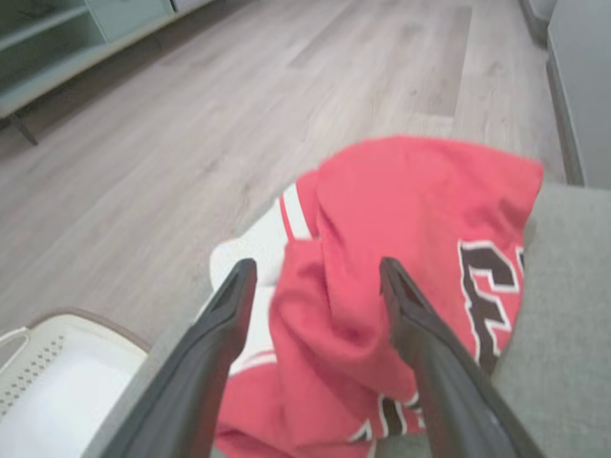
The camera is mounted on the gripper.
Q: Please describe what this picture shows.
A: A crumpled red garment with white and black details lies on a grey surface in front of two dark gripper fingers, with a pale wood floor and a white basket nearby.
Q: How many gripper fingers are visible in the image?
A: Two fingers.
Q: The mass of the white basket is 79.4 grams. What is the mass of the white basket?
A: The mass of the white basket is 79.4 grams.
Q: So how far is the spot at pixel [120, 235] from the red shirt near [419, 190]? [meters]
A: 0.854 metres.
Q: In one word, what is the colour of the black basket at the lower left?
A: White.
